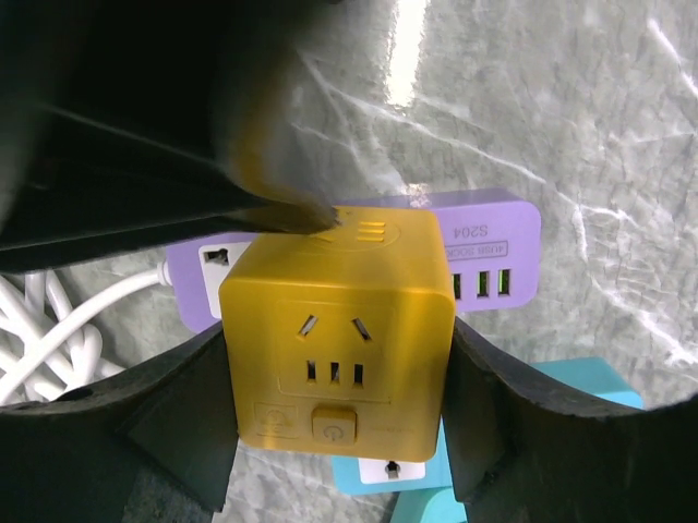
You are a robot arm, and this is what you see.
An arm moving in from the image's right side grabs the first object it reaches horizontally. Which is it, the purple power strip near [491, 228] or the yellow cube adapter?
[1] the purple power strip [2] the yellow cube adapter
[1] the purple power strip
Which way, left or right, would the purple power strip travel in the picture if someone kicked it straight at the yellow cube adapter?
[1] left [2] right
[1] left
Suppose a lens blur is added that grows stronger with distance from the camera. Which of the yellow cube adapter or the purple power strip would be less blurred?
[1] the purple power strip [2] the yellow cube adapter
[2] the yellow cube adapter
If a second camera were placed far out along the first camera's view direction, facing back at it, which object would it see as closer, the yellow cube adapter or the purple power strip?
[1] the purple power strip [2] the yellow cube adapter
[1] the purple power strip
